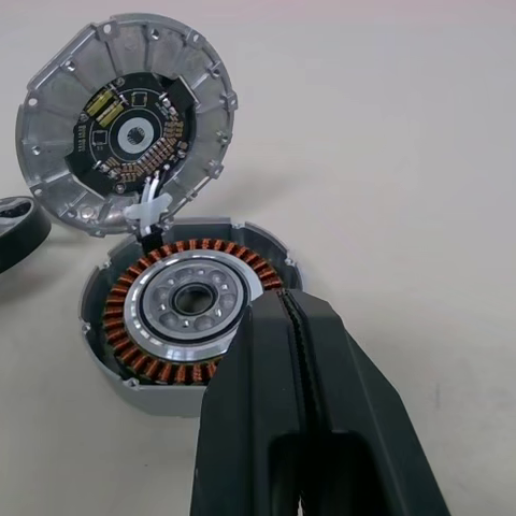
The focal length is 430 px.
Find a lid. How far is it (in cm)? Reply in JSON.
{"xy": [125, 120], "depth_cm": 16.7}
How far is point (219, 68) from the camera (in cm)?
17.6
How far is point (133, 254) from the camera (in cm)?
19.6
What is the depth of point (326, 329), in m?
0.074
